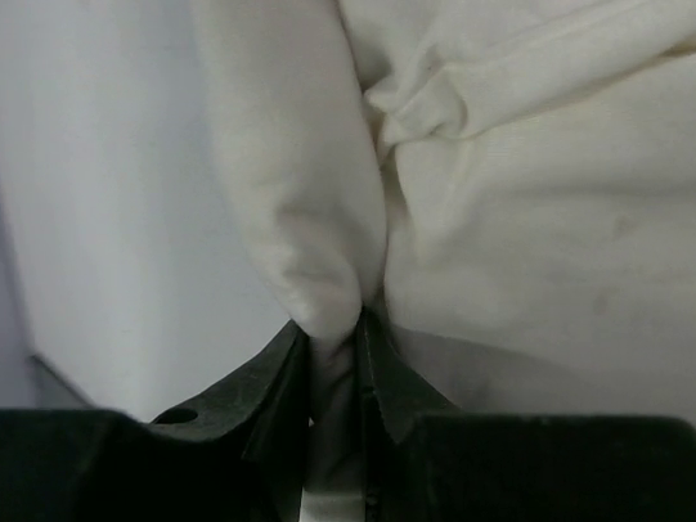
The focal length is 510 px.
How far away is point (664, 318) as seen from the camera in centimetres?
9.4

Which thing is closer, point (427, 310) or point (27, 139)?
point (427, 310)

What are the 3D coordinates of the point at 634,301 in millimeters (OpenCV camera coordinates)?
(55, 8, 96)

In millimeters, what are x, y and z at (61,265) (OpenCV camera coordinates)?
(-214, 3, 377)

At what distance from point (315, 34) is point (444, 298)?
69 millimetres

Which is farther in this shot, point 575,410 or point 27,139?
point 27,139

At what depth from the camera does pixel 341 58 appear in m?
0.120

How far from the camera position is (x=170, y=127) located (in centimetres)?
21.7

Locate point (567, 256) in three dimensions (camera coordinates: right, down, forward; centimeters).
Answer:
(4.5, -0.1, 10.2)

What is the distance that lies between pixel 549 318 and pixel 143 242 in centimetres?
21.5

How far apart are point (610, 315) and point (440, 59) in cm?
6.4

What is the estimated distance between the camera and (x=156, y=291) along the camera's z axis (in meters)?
0.264

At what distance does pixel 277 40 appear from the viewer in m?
0.113

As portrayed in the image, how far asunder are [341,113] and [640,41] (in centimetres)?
6.1

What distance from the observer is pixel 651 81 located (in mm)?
84

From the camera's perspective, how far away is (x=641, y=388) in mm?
100

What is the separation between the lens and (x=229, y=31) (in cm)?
11.2

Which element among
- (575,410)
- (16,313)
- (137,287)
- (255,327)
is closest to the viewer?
(575,410)

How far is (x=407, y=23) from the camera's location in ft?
0.374

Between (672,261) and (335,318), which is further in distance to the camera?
(335,318)

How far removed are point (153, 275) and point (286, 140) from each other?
6.86 inches

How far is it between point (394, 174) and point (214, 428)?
0.080m

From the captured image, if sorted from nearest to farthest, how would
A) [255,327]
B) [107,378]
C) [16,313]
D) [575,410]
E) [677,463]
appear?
[677,463], [575,410], [255,327], [107,378], [16,313]
